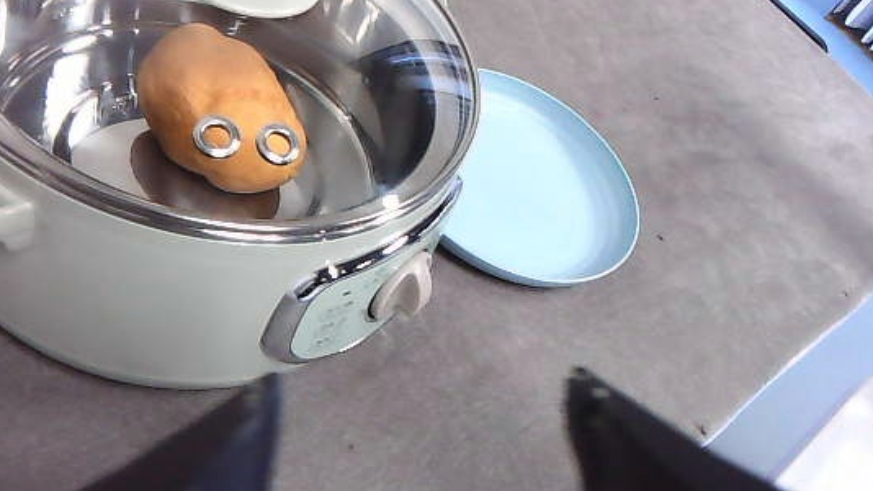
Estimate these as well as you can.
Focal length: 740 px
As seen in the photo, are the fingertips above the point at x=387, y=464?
yes
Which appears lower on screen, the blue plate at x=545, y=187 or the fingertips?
the fingertips
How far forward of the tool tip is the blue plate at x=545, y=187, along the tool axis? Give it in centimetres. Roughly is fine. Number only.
43
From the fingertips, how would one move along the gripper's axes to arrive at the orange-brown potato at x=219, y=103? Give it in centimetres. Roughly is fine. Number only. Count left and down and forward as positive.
[10, -1, 24]
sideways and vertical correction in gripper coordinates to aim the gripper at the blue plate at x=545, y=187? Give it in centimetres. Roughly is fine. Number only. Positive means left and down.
[-9, 8]
